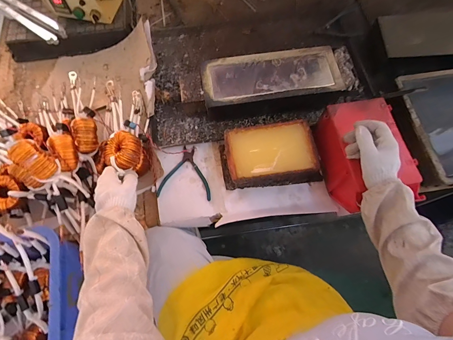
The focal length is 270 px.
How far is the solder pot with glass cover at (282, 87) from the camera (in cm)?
70.9
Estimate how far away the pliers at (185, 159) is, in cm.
66.2
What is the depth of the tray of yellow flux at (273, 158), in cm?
64.4
